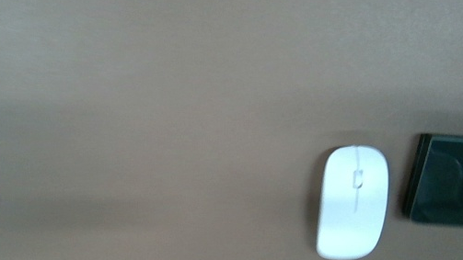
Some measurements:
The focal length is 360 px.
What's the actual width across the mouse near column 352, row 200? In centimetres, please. 5.8
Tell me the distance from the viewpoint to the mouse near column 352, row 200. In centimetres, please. 31.6
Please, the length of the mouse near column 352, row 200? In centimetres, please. 11.1
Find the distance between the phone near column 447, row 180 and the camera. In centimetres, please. 32.0
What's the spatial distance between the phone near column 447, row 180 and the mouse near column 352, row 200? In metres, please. 0.091
